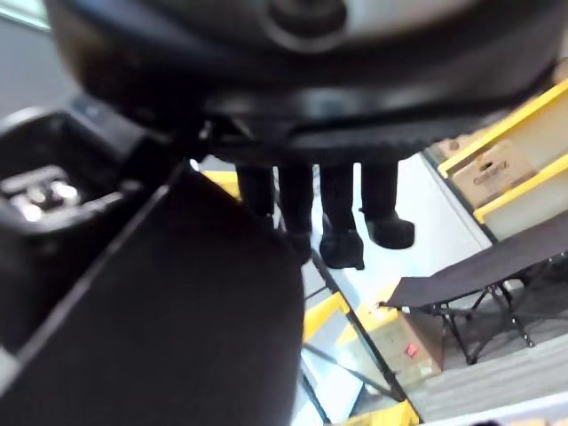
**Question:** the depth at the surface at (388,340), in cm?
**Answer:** 171.3 centimeters

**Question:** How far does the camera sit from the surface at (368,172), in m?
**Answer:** 0.118 meters

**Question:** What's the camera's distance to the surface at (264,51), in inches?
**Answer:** 1.7 inches

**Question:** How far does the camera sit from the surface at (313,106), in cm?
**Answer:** 5.1 centimeters

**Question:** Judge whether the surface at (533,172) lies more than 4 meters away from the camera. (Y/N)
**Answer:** N

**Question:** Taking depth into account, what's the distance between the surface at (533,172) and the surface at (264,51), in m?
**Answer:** 2.203 meters

